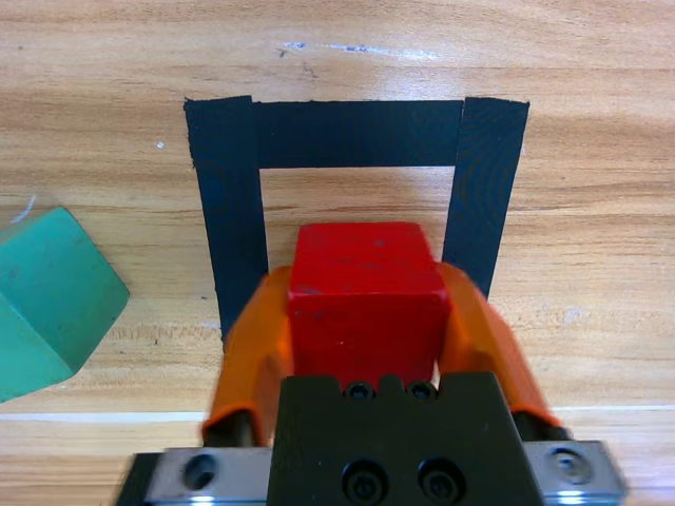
[request] I need to know: is the teal-green cube seen at (x=47, y=300) over 20 cm from the camera? (Y/N)
[reply] N
[request] So how far away from us is the spot at pixel (x=89, y=188) in this picture?
[reply] 13 cm
[request] Please give distance of the red cube seen at (x=364, y=296) from the teal-green cube seen at (x=47, y=300).
[reply] 9 cm
[request] Quick one: depth of the red cube seen at (x=364, y=296)?
[reply] 10 cm
[request] Give me the range from the camera to the spot at pixel (x=452, y=300).
[reply] 11 cm
[request] dist the spot at pixel (x=97, y=225) to the spot at pixel (x=564, y=35)?
[reply] 16 cm
[request] depth of the spot at pixel (x=634, y=163)
[reply] 13 cm
